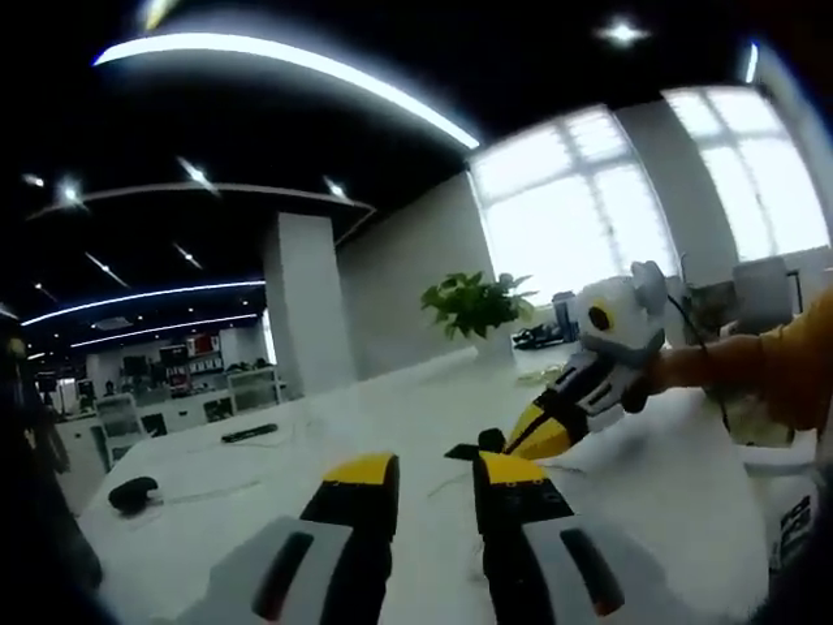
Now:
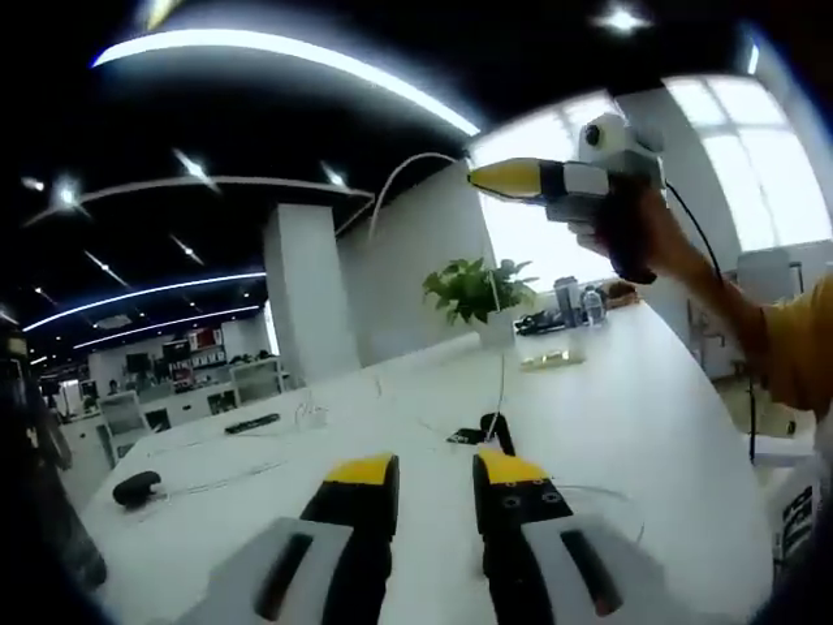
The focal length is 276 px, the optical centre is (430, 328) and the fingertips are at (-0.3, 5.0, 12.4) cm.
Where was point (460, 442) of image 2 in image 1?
[458, 457]
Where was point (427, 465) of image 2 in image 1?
[426, 474]
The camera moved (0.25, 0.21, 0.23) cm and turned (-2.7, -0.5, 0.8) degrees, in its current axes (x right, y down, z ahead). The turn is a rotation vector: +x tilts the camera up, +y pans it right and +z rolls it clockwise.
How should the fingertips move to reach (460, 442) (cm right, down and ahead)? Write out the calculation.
In image 1: (458, 457)
Lens distortion: small
With the camera's turn undone = (458, 457) rotated by (2.7, 0.5, -0.8) degrees = (462, 441)
Parallax in x = 462 - 460 = 2 px, too small to triangulate
Depth ≈ 29.8 cm
Right of the camera ≈ 3.4 cm
Down from the camera ≈ 13.0 cm
From the fingertips = (right, down, depth) - fingertips = (3.4, 13.0, 29.8) - (-0.3, 5.0, 12.4) = (3.7, 8.0, 17.4) cm
If I closed now, would that point be between the fingertips? no
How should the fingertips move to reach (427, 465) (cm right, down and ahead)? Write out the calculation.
In image 1: (426, 474)
Lens distortion: small
With the camera's turn undone = (426, 474) rotated by (2.7, 0.5, -0.8) degrees = (430, 458)
Parallax in y = 458 - 465 = -7 px, too small to triangulate
Depth ≈ 25.7 cm
Right of the camera ≈ -0.3 cm
Down from the camera ≈ 13.9 cm
From the fingertips = (right, down, depth) - fingertips = (-0.3, 13.9, 25.7) - (-0.3, 5.0, 12.4) = (0.0, 8.9, 13.3) cm
If I closed now, would that point be between the fingertips? no
